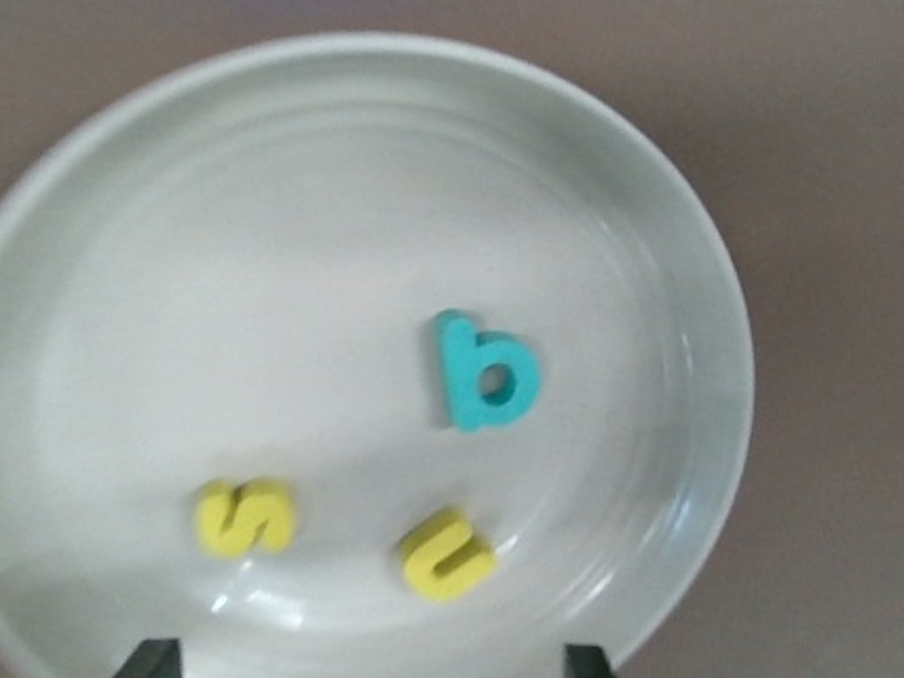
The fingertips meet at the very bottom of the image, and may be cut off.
**Question:** What's the spacing between the jaw tips and the beige plate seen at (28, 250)? Reply in plain English.
**Answer:** Approximately 11.6 cm.

